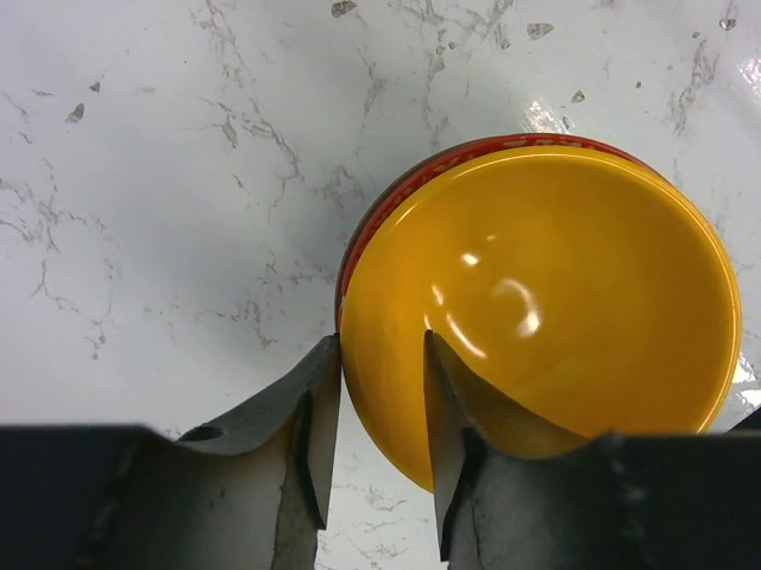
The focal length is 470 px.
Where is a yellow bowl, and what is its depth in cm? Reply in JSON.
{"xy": [577, 282], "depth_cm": 16.7}
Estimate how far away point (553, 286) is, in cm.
17.1
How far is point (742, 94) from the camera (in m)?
0.21
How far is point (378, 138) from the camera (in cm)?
20.9
